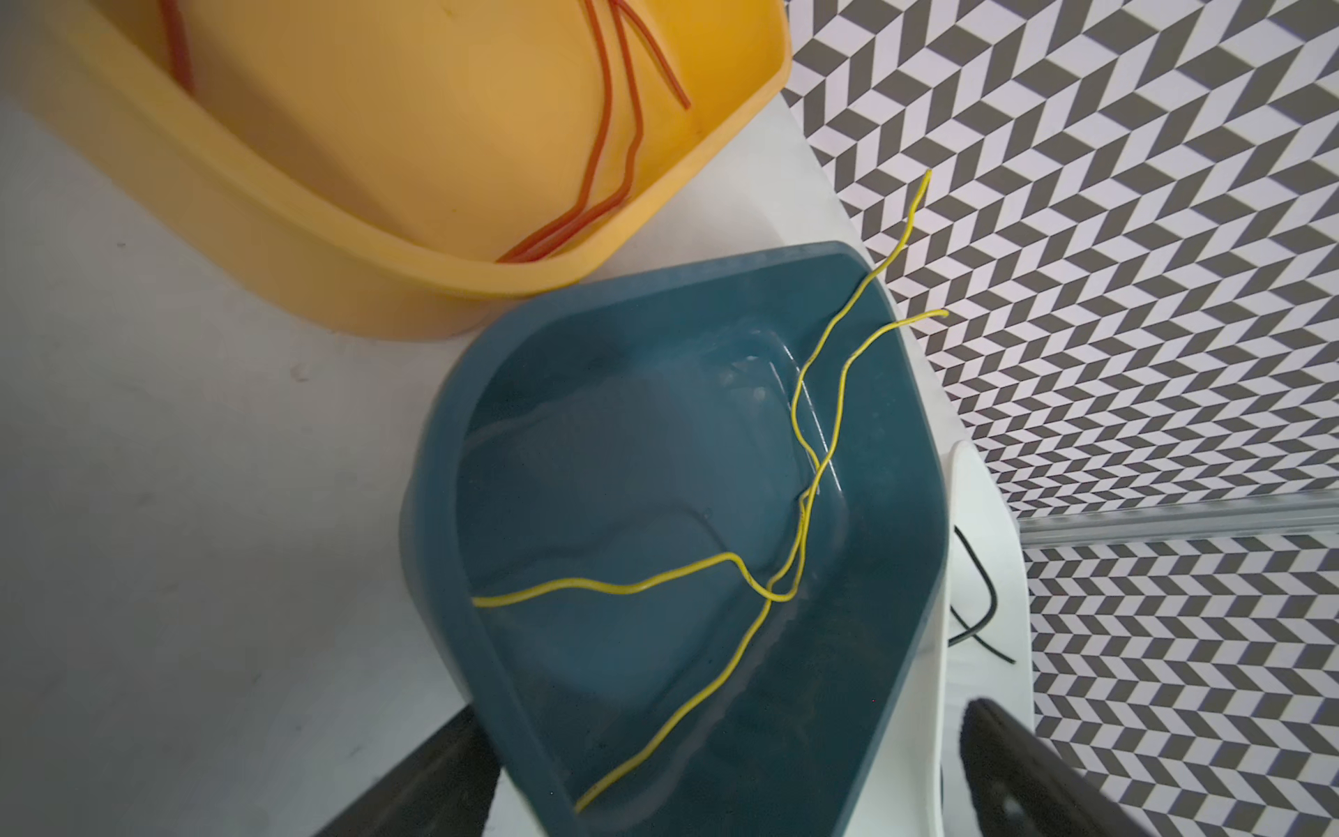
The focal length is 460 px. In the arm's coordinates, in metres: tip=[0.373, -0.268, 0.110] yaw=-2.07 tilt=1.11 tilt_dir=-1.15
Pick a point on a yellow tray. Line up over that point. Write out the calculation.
Yellow tray: at (360, 236)
Going straight down, the gripper lands at: (493, 691)
Error right in the image ≈ -0.069 m
Error up in the image ≈ 0.082 m
Image right, in the arm's axes = (cos(yaw), sin(yaw)) = (cos(-2.07), sin(-2.07)) = (-0.479, -0.878)
Image up, in the arm's axes = (-sin(yaw), cos(yaw)) = (0.878, -0.479)
Move = error right * image right + error up * image up = -0.069 * (-0.479, -0.878) + 0.082 * (0.878, -0.479) = (0.105, 0.021) m
Goal = tip + move = (0.373, -0.268) + (0.105, 0.021) = (0.478, -0.247) m
Length of the move = sqrt(0.105^2 + 0.021^2) = 0.107 m
Lined up before the move (within 0.02 m)? 0.107 >= 0.02, so no
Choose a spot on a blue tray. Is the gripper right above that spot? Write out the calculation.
Blue tray: at (611, 457)
Going straight down, the gripper lands at: (493, 691)
Error right in the image ≈ 0.036 m
Error up in the image ≈ 0.081 m
Image right, in the arm's axes = (cos(yaw), sin(yaw)) = (cos(-2.07), sin(-2.07)) = (-0.479, -0.878)
Image up, in the arm's axes = (-sin(yaw), cos(yaw)) = (0.878, -0.479)
Move = error right * image right + error up * image up = 0.036 * (-0.479, -0.878) + 0.081 * (0.878, -0.479) = (0.054, -0.070) m
Goal = tip + move = (0.373, -0.268) + (0.054, -0.070) = (0.427, -0.338) m
Length of the move = sqrt(0.054^2 + (-0.070)^2) = 0.088 m
Lined up (within 0.02 m)? 0.088 >= 0.02, so no
